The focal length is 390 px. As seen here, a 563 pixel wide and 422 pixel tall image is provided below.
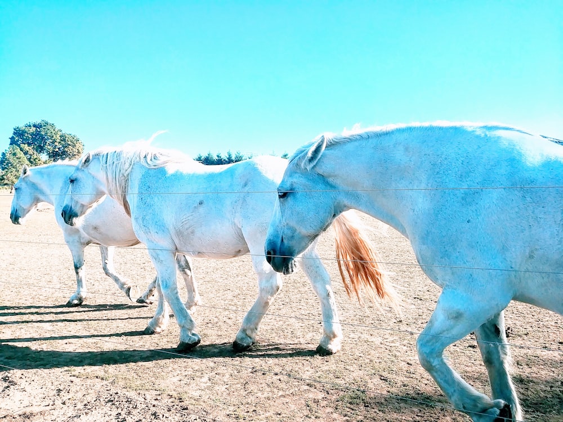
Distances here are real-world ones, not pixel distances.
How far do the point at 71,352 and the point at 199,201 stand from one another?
210 cm

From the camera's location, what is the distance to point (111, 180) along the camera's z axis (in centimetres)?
474

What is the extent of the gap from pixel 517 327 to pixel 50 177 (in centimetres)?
734

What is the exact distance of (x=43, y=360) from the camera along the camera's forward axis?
13.0 ft

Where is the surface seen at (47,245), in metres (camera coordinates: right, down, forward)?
(-6.37, 0.94, 10.73)

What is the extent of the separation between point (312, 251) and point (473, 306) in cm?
210

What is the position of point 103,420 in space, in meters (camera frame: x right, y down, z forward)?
(-1.26, 1.48, 2.79)

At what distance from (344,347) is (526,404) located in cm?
163

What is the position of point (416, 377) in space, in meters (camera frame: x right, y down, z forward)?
(1.13, 1.38, 3.28)

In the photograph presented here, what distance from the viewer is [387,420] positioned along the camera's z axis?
2.68 metres

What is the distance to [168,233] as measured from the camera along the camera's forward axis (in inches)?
167

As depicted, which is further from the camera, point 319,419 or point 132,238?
point 132,238

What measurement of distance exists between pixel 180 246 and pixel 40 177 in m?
4.22

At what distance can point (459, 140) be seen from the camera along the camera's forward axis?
2.22m

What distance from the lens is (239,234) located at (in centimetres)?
400

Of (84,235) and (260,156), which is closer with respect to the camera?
(260,156)

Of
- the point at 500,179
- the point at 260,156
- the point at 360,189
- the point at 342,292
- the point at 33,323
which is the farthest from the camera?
the point at 342,292

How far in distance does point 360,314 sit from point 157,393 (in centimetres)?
265

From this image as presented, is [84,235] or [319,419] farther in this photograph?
[84,235]

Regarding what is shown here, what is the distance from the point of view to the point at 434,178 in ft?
7.20

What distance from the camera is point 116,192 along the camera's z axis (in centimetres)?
470

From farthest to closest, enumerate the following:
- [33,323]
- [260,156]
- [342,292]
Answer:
[342,292], [33,323], [260,156]

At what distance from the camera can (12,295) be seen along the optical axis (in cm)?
648
